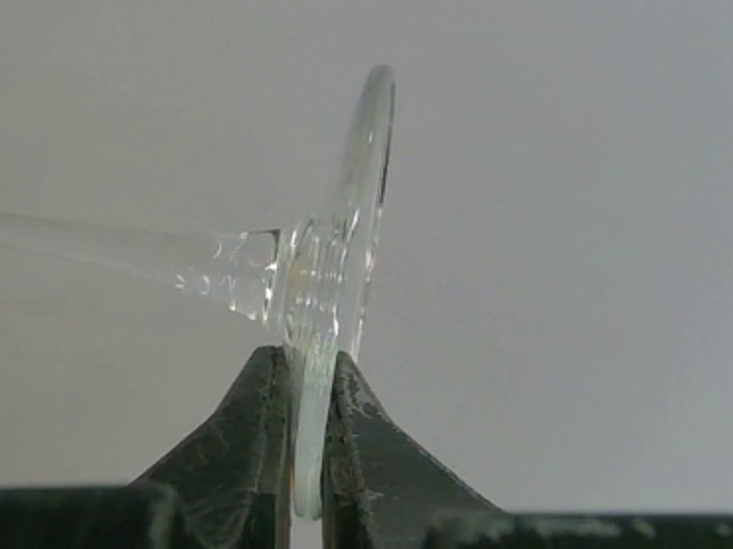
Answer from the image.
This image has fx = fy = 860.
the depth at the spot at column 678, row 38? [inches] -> 11.9 inches
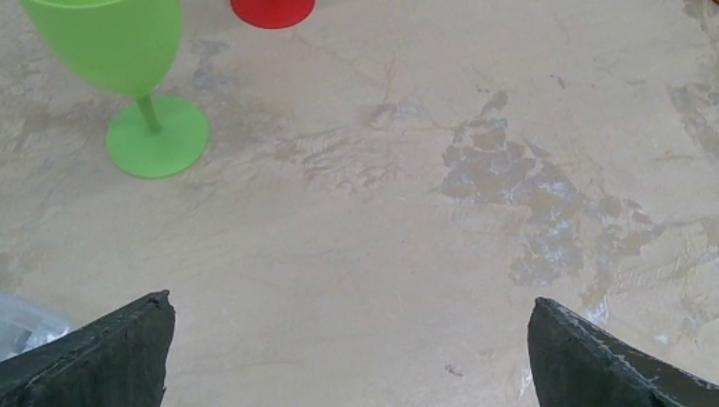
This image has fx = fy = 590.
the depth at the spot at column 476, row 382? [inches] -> 14.9 inches
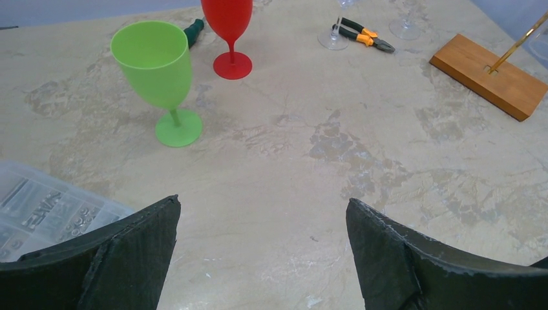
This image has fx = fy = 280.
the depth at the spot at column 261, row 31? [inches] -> 23.4 inches
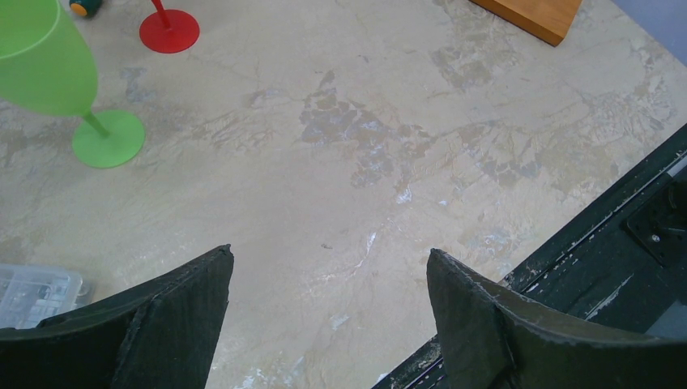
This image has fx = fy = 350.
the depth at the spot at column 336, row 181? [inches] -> 16.1 inches
